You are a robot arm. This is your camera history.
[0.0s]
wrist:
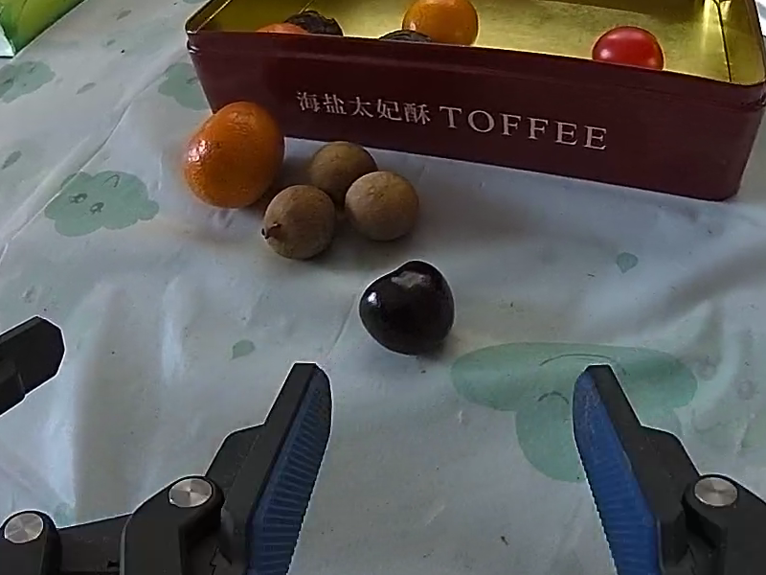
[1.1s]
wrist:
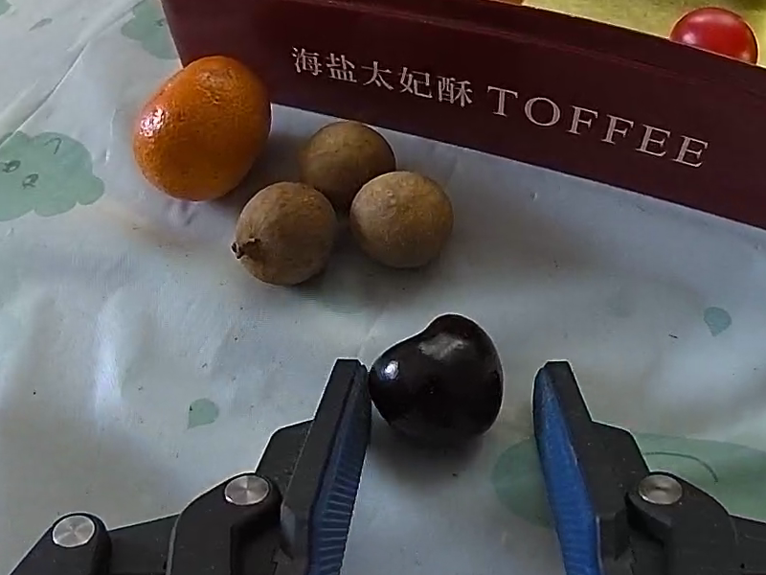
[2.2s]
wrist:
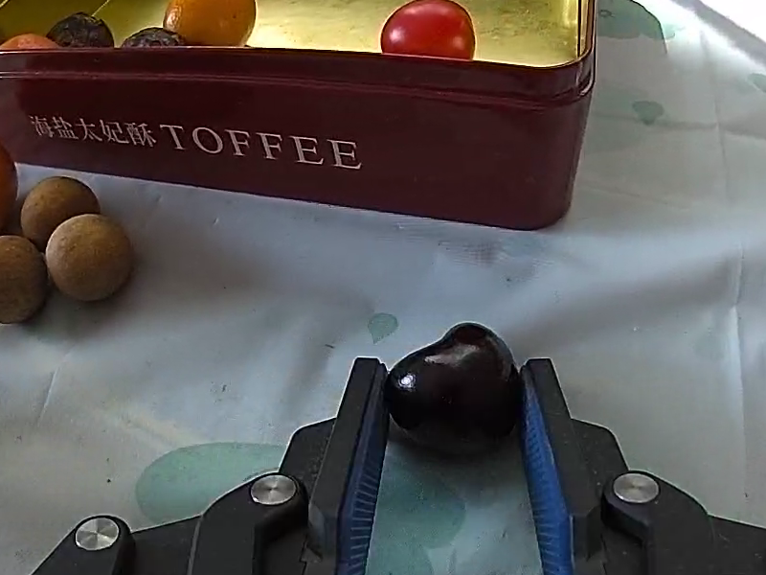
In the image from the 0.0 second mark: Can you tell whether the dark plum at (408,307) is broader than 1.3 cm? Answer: Yep.
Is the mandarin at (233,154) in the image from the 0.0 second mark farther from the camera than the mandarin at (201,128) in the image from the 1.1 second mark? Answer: Yep.
